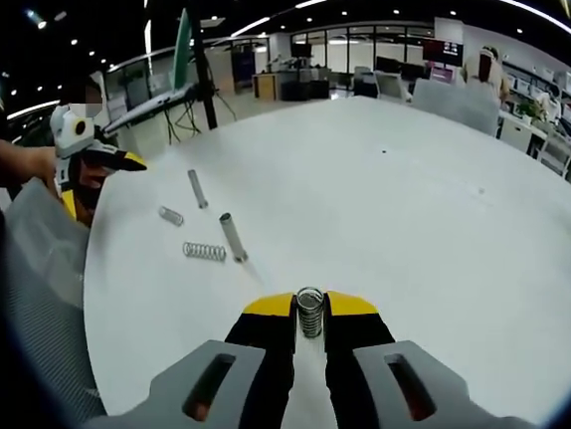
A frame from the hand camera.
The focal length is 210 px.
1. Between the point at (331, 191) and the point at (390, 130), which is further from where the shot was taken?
The point at (390, 130)
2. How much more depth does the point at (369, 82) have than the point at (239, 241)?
About 360.5 centimetres
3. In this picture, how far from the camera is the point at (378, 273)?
About 18.4 centimetres
